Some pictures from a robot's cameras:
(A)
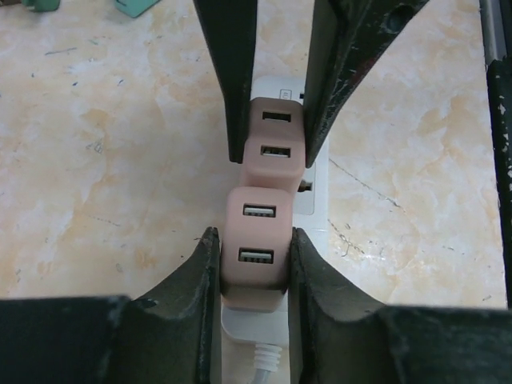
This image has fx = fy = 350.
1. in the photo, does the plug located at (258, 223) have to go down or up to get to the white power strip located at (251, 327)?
down
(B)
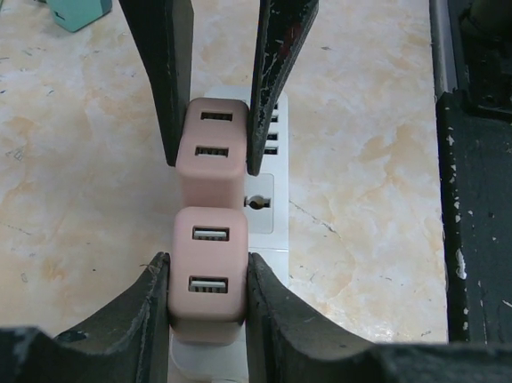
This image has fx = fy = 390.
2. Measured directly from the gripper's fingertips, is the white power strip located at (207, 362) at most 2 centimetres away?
no
